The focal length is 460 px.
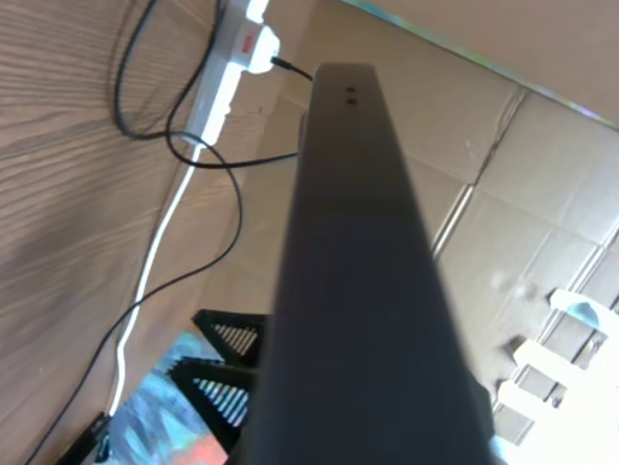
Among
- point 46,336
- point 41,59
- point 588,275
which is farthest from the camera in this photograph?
point 588,275

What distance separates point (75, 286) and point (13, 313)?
86 mm

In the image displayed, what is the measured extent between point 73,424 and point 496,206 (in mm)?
850

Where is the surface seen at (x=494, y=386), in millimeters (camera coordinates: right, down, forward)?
(437, 362, 1080)

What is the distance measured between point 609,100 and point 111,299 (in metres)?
0.793

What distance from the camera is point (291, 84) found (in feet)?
3.145

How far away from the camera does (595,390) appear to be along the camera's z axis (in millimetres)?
1054

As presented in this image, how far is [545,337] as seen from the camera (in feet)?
3.388

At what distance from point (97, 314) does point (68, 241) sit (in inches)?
6.35

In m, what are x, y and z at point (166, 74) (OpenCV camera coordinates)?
(-0.131, -0.145, 0.425)

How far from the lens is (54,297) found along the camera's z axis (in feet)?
1.324

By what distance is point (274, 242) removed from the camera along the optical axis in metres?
1.042

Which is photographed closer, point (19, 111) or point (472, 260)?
point (19, 111)

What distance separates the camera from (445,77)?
91.6 cm

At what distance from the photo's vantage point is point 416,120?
37.13 inches

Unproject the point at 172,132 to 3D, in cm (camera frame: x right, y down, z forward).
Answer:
(-14.2, -10.3, 47.9)

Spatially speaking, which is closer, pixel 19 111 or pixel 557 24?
pixel 19 111

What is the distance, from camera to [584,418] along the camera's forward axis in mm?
1077

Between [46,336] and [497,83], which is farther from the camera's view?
[497,83]

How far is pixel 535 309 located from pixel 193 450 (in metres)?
0.933

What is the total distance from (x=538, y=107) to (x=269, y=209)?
23.22 inches

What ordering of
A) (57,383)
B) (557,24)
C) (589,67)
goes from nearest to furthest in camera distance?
1. (57,383)
2. (557,24)
3. (589,67)

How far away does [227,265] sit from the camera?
1069 mm
